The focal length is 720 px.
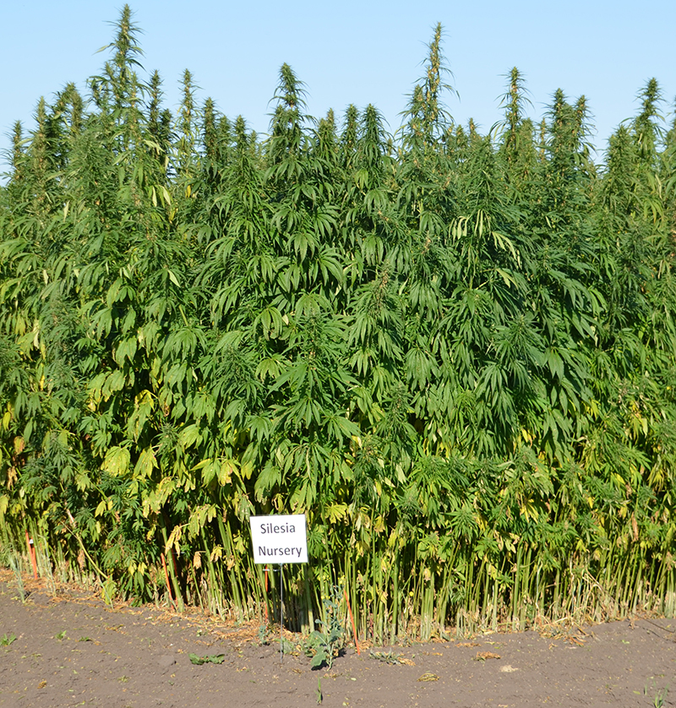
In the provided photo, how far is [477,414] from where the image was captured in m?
3.74

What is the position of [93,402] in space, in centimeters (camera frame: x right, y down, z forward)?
(-148, 29, 439)

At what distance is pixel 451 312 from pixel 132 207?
6.04 ft

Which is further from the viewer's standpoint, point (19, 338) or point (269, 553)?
point (19, 338)

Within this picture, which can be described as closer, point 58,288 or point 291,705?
point 291,705

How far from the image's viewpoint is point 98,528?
15.2 ft

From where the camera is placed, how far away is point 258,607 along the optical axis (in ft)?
14.0

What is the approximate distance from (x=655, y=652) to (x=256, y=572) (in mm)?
2295

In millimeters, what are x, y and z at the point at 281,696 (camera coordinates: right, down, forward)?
(-267, 1628, 3443)

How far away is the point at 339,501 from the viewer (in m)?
3.78

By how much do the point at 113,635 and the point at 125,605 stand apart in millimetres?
458

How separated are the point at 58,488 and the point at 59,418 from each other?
0.53 metres

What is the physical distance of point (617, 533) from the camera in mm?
4297

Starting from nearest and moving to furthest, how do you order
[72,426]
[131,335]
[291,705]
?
[291,705]
[131,335]
[72,426]

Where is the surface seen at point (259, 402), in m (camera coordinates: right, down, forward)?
(-0.39, 0.24, 3.61)

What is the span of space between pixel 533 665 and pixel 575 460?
113cm

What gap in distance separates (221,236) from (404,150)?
1080mm

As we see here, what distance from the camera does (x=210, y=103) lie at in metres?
4.07

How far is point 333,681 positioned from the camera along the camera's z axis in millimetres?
3580

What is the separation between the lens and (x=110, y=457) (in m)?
4.25

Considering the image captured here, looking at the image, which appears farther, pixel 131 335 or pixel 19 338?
pixel 19 338

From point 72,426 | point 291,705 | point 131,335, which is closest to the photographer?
point 291,705

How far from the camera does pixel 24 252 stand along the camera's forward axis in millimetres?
4914
